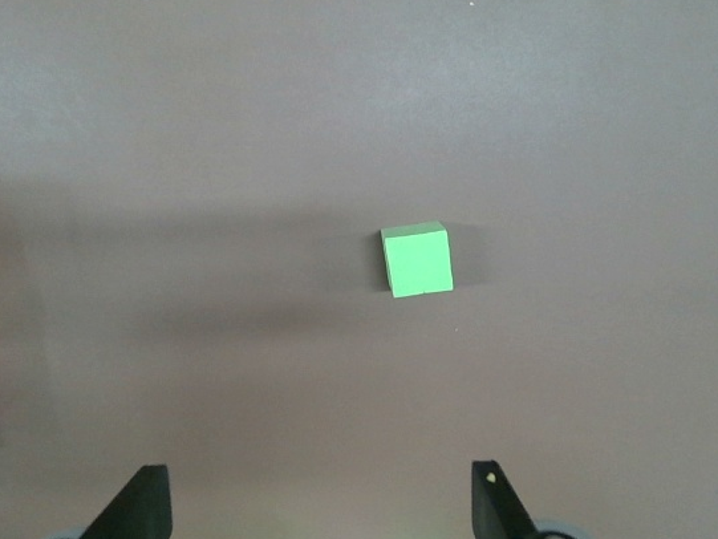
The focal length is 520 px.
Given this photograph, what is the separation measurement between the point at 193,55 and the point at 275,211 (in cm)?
17.1

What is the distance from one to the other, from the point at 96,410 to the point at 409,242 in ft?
1.40

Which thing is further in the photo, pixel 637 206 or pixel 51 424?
pixel 51 424

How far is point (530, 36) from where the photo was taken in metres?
0.49

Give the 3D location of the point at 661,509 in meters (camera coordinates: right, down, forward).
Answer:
(0.374, 0.296, 0.623)

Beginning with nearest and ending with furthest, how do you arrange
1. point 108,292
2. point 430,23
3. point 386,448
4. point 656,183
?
point 430,23 < point 656,183 < point 108,292 < point 386,448

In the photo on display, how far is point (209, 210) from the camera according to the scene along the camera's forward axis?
54.2cm

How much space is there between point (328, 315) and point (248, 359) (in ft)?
0.35

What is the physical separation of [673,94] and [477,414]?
392 mm

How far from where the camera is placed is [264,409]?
0.60 metres

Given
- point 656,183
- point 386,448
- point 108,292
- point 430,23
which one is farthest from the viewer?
point 386,448

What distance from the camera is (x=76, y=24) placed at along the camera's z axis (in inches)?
19.64

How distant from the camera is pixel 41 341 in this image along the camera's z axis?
58.3 cm

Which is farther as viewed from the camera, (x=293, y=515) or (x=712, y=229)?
(x=293, y=515)

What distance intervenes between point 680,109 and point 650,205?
3.75 inches

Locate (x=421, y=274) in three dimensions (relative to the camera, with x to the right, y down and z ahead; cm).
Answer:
(6.0, 0.5, 49.6)

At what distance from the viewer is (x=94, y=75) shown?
0.51 meters

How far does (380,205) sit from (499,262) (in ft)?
0.47

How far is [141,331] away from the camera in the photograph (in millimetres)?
577

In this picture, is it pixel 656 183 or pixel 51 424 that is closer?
pixel 656 183

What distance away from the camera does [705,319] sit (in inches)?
22.08

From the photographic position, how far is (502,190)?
531 millimetres

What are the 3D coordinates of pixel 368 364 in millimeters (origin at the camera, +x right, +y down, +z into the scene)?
(11, 108, 582)
